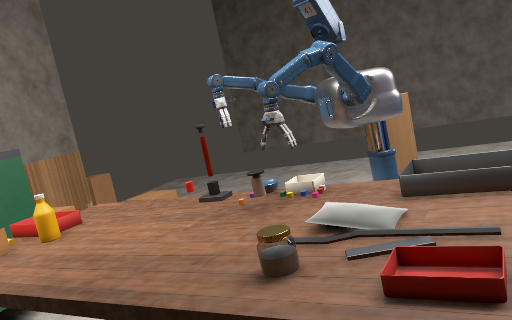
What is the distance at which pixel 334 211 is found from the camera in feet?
4.49

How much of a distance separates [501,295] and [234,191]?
231.62 inches

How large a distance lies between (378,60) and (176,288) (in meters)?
8.87

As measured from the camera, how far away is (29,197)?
341.6 cm

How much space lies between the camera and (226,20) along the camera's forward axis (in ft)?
35.22

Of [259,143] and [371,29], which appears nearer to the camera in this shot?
[371,29]

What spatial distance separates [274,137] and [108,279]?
956.9 cm

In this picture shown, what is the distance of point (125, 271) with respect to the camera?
53.96 inches

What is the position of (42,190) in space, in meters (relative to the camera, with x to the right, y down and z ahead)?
(-2.703, 0.386, 5.487)

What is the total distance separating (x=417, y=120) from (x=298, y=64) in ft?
26.23

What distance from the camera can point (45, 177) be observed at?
5541mm

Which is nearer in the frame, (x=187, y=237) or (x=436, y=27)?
(x=187, y=237)

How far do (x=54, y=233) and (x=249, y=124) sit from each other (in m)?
9.19

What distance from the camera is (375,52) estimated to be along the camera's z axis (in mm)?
9192

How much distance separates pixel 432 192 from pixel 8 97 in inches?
246.28

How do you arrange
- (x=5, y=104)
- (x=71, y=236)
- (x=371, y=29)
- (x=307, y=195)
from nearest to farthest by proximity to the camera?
(x=307, y=195), (x=71, y=236), (x=5, y=104), (x=371, y=29)

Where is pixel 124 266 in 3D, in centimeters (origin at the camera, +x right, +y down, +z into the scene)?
(-43.1, 34.9, 142.2)

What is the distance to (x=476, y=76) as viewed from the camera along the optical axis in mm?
8384

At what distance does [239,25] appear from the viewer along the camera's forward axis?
10.59 meters

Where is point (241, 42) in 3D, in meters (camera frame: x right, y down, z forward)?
(-0.357, -2.893, 10.669)

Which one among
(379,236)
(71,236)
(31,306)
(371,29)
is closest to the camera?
(379,236)

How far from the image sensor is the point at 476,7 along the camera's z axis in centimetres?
813.4

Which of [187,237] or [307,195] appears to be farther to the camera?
[307,195]
